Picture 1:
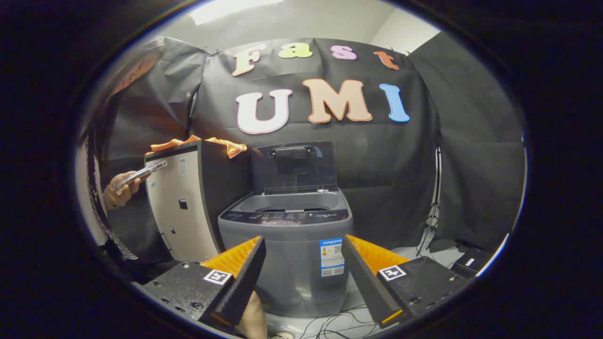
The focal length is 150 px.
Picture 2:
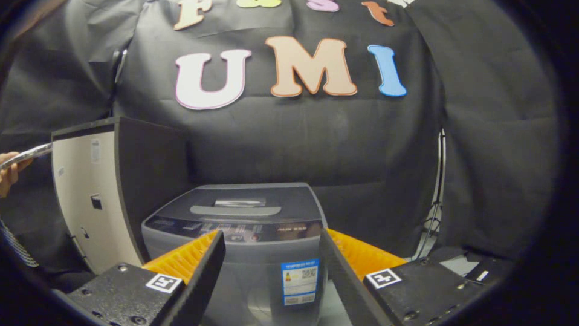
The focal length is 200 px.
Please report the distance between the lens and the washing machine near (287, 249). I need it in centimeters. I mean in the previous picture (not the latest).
33.0
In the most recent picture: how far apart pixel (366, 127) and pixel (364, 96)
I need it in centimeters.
9.1
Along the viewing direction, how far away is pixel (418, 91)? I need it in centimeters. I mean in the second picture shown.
46.8
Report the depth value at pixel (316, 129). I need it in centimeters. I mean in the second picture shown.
45.2
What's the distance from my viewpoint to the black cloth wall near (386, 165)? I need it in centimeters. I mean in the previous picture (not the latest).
79.7
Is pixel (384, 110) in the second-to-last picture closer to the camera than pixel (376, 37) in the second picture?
no
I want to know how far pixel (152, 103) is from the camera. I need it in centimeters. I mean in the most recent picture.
39.6
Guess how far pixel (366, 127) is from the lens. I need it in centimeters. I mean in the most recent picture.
46.2
